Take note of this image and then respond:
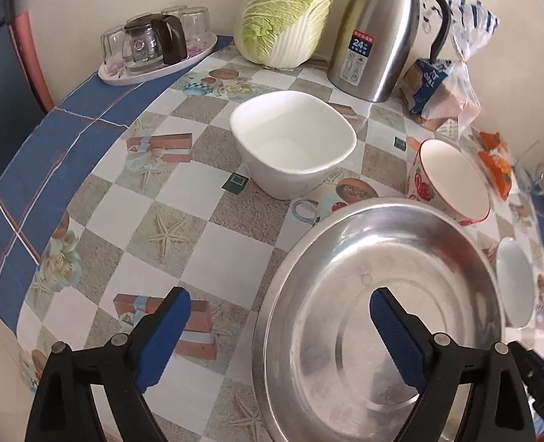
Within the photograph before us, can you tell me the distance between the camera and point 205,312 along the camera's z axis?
0.598 feet

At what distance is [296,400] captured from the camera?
12.8 cm

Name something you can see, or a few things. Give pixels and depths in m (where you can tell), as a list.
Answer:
- large steel basin (322, 320): 0.160 m
- pale blue bowl (514, 280)
- square white bowl (293, 143): 0.272 m
- strawberry bowl (451, 182): 0.244 m

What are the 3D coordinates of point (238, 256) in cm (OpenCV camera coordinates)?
(-3.0, 3.1, 20.8)

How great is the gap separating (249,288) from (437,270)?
175mm

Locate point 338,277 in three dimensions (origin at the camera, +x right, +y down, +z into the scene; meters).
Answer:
(0.051, 0.043, 0.175)

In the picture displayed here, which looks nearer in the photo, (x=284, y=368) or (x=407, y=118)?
(x=284, y=368)

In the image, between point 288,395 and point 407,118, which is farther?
point 407,118

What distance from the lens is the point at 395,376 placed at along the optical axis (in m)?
0.142

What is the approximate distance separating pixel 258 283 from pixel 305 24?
0.360 metres

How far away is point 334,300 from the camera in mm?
167

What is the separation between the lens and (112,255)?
0.637 feet

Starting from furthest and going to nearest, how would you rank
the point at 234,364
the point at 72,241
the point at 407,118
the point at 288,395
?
the point at 407,118
the point at 72,241
the point at 234,364
the point at 288,395

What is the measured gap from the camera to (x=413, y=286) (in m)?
0.177

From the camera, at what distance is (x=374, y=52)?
27.5 cm

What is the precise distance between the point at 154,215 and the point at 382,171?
26.7 cm

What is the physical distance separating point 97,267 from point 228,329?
0.143m

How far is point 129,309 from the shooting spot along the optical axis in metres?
0.174
